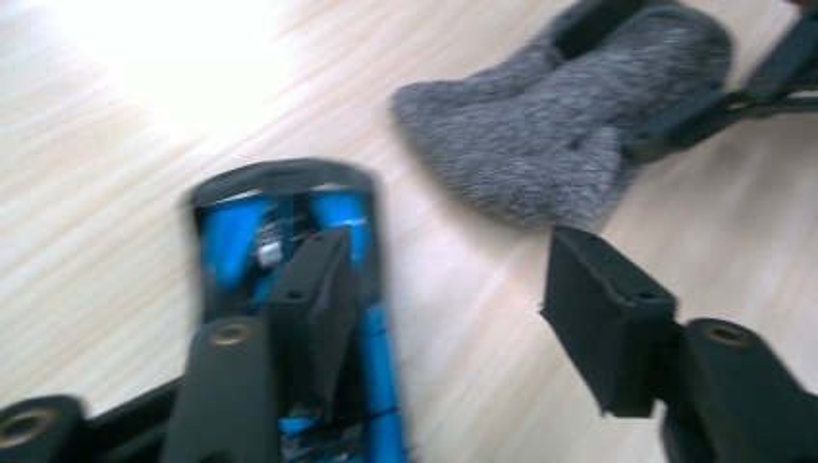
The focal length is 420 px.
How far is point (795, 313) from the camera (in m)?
0.177
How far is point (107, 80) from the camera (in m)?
0.209
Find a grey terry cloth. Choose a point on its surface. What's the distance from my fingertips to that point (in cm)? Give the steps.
Where the fingertips would meet: at (444, 259), depth: about 11.4 cm
Grey terry cloth: at (512, 130), depth: about 17.9 cm
Forward = object depth - fingertip depth = 17.9 - 11.4 = 6.5 cm
Right of the fingertips: about 3.5 cm
Down from the fingertips: about -5.1 cm
Total distance = sqrt(forward^2 + right^2 + down^2) = sqrt(6.5^2 + 3.5^2 + (-5.1)^2) = 9.0 cm
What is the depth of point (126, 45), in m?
0.221
